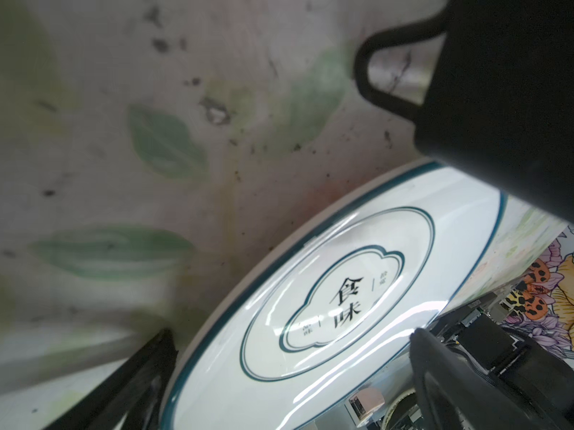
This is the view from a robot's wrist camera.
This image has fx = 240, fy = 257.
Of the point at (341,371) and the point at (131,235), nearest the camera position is the point at (131,235).
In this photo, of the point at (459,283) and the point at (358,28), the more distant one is the point at (459,283).
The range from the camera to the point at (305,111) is 71 mm.
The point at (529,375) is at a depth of 316 mm.
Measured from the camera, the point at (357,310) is 150 mm away.
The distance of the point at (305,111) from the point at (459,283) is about 211 mm.
